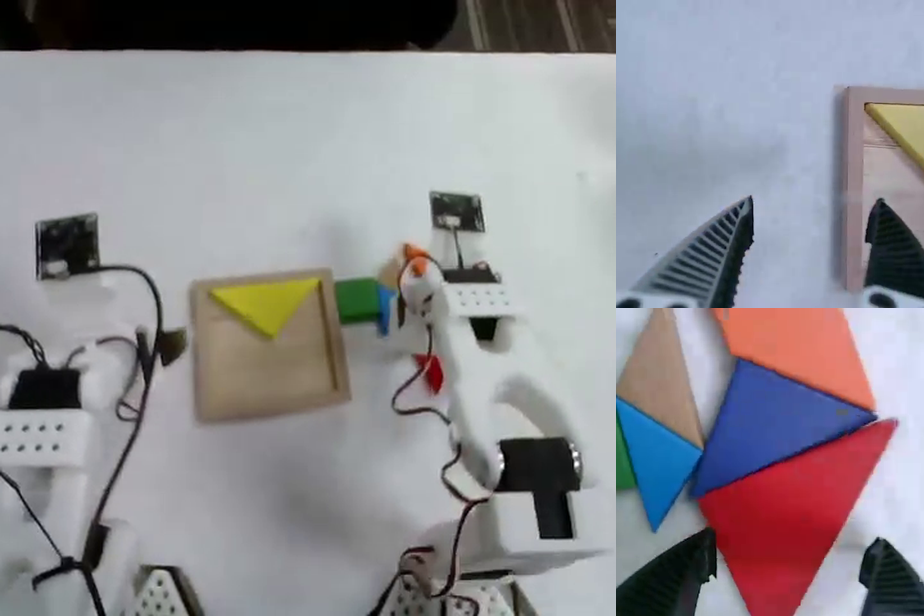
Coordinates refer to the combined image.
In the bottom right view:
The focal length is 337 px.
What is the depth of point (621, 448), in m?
0.12
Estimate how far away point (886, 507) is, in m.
0.12
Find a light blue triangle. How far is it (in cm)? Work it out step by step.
Location: (658, 461)
Opposite edges: (631, 463), (695, 446)
Size in pixels = √((695 - 631)² + (463 - 446)²) = 66 px
Actual size ≈ 2.5 cm
Depth = focal length × actual size / size in pixels = 337 × 2.5 / 66 = 12.8 cm
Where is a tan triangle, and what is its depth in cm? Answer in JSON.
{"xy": [661, 382], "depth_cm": 11.3}
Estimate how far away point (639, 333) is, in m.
0.12
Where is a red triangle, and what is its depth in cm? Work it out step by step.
Location: (788, 531)
Opposite edges: (736, 481), (835, 537)
Size in pixels = √((835 - 736)² + (537 - 481)²) = 114 px
Actual size ≈ 4.0 cm
Depth = focal length × actual size / size in pixels = 337 × 4.0 / 114 = 11.8 cm
